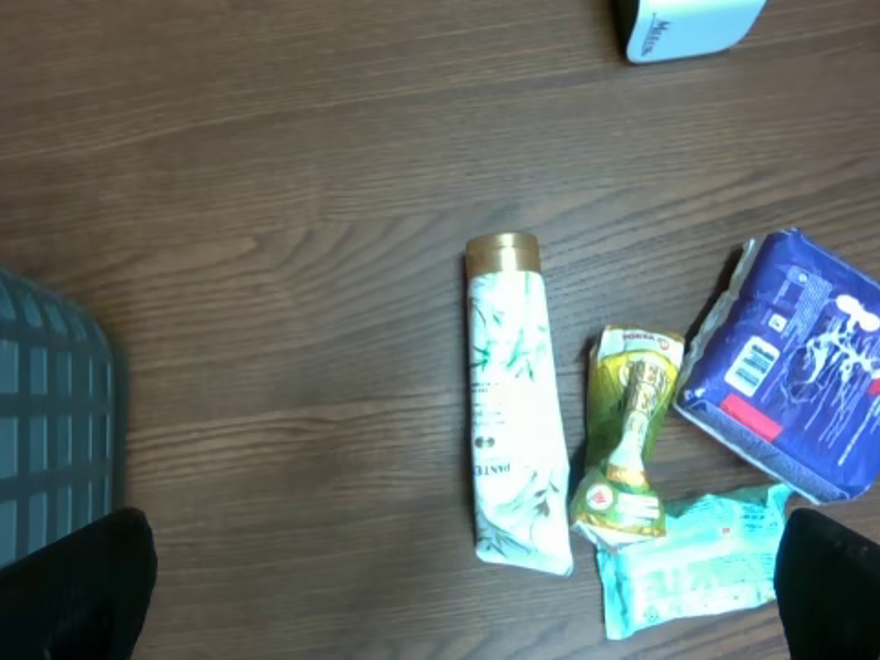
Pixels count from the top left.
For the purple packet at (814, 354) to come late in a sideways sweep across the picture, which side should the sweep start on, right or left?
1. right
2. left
2.
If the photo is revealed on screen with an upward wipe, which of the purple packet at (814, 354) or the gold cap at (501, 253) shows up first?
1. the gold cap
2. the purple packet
2.
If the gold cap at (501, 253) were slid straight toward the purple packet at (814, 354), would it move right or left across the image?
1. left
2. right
2.
